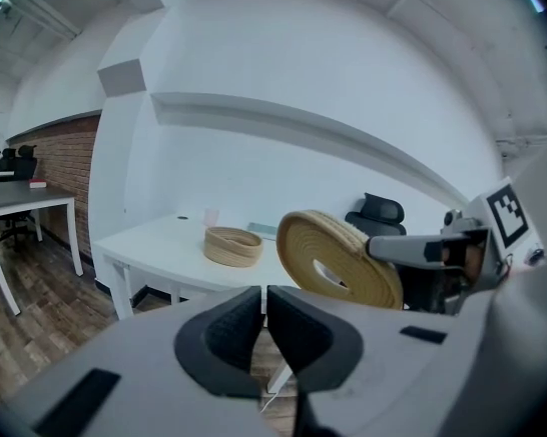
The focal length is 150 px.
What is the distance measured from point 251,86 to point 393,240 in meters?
0.887

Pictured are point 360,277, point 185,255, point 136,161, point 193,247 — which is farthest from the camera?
point 136,161

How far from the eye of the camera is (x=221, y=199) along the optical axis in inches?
34.53

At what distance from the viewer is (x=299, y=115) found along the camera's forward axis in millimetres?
734

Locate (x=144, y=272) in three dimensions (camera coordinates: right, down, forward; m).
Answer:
(-0.359, 0.161, 0.332)

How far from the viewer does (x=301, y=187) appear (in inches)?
35.92

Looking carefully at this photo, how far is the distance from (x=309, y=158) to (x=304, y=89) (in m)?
0.398

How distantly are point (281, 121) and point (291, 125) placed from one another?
6.6cm

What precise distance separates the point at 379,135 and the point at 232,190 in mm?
951

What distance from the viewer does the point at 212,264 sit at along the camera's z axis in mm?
435

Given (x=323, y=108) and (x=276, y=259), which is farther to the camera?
(x=323, y=108)

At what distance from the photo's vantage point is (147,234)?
0.482m

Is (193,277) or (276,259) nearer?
(193,277)

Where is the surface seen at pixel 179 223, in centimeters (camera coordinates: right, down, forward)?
(-48.4, 3.1, 70.0)

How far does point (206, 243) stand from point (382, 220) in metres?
1.015

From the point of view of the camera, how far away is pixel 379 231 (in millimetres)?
878

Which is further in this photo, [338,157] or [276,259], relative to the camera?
[338,157]

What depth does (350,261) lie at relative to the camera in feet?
0.584

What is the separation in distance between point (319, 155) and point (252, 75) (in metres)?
0.601

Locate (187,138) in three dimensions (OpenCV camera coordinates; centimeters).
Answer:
(-52.4, -49.4, 77.2)

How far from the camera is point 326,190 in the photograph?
93.4 cm

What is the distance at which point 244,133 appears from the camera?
2.648 ft

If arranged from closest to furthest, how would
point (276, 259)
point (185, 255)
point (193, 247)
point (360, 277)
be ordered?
point (360, 277) → point (185, 255) → point (193, 247) → point (276, 259)
